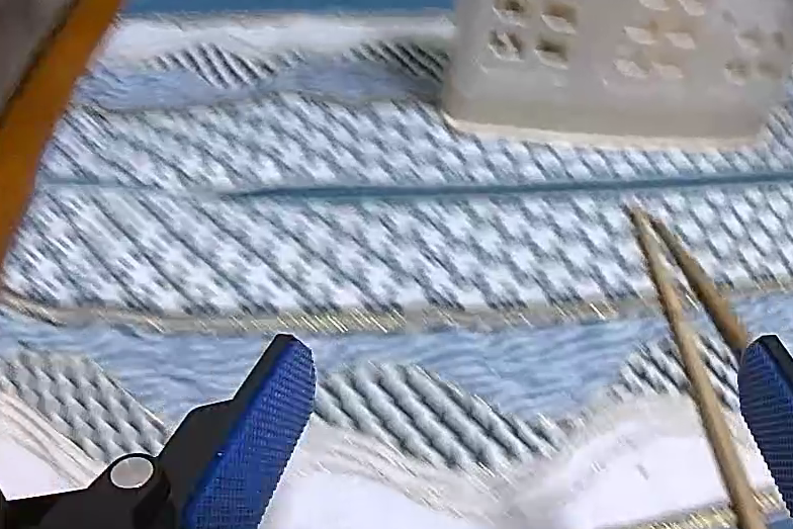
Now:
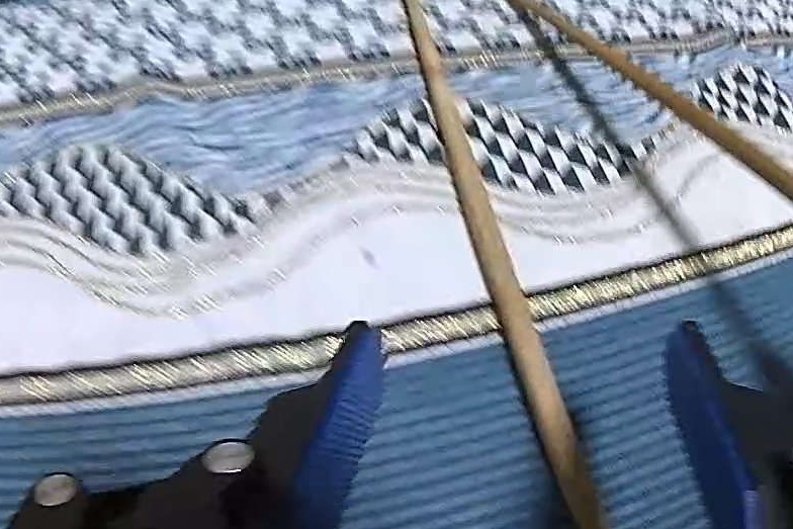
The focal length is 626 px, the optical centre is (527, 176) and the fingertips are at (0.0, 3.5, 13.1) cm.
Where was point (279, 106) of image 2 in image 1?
[554, 340]
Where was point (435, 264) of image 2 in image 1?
[691, 475]
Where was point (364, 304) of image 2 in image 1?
[640, 508]
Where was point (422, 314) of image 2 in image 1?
[684, 514]
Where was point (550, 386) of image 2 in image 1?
out of view
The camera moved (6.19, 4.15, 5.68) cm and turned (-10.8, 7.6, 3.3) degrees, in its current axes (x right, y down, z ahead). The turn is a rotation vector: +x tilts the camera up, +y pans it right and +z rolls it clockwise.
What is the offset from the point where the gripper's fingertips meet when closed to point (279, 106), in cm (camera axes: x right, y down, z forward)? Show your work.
Same point in image 1: (554, 340)
Lens distortion: too large to triangulate
Depth: about 19.2 cm
Right of the camera: about -8.1 cm
Down from the camera: about -2.3 cm
Offset = (right, down, depth) - fingertips = (-8.1, -2.3, 19.2) - (0.0, 3.5, 13.1) = (-8.1, -5.8, 6.1) cm
Would closing now pinch that exact spot? no
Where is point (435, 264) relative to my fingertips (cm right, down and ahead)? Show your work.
Same point in image 1: (691, 475)
Lens distortion: too large to triangulate
Depth: about 17.2 cm
Right of the camera = (x - centre x) * depth / focal length = (435 - 527) * 17.2 / 626 = -2.5 cm
Down from the camera = (y - centre y) * depth / focal length = (264 - 176) * 17.2 / 626 = 2.4 cm
Offset = (right, down, depth) - fingertips = (-2.5, 2.4, 17.2) - (0.0, 3.5, 13.1) = (-2.5, -1.1, 4.1) cm
Would closing now pinch that exact spot? no
